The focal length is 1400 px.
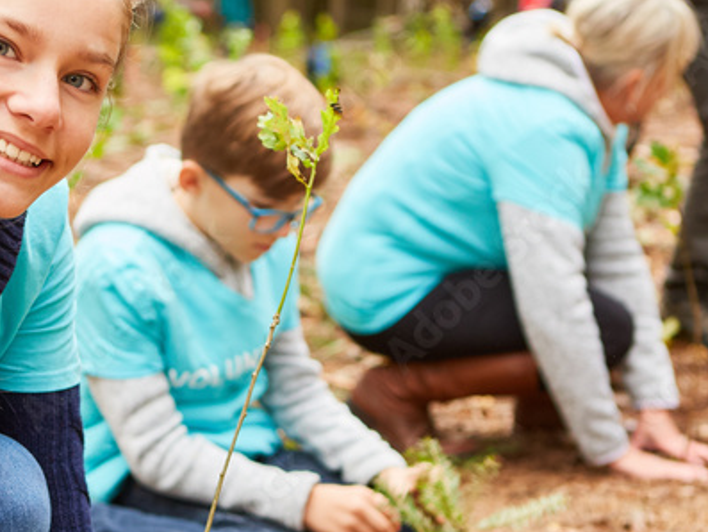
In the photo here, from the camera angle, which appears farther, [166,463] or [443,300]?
[443,300]

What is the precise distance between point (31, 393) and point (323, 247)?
191 cm

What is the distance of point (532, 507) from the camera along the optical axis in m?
2.70

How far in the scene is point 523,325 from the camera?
3.39 metres

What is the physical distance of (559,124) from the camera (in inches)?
131

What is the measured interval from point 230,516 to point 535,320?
0.93 m

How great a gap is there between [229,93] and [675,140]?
246 inches

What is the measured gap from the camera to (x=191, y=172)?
274 centimetres

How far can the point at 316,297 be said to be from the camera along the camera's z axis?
4932mm

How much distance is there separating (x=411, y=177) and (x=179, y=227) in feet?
2.96

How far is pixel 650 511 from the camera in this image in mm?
3231

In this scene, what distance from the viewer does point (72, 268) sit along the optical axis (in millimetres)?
1831

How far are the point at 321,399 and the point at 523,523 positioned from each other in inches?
20.8

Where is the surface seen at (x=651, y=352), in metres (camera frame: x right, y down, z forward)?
(0.77, 0.22, 3.65)

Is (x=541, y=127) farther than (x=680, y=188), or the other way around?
(x=680, y=188)

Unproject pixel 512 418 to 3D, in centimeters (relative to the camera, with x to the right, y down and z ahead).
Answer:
(48, 46, 423)

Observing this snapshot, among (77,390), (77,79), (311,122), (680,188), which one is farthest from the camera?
(680,188)

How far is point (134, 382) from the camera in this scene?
2.70 m

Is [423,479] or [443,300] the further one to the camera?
[443,300]

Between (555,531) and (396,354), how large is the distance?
689 millimetres

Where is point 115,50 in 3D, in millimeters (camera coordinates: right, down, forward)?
(-268, -240, 1567)

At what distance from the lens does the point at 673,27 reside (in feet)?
10.9

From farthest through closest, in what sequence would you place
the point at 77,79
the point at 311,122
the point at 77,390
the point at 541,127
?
1. the point at 541,127
2. the point at 311,122
3. the point at 77,390
4. the point at 77,79
